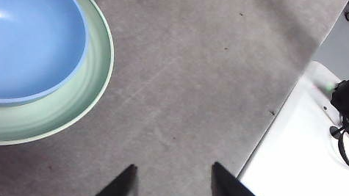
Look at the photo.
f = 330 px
- For the next grasp on the bowl at 1,27, shift left or shift right?
- Left, judging by the image.
- How far up or down in the gripper frame must the TCP shift to be aligned with the bowl at 1,27? Round it.
- Estimate: 2 cm up.
- How far away along the pointing direction is the bowl at 1,27 from the gripper fingertips? Round it.
- About 20 cm, forward only.
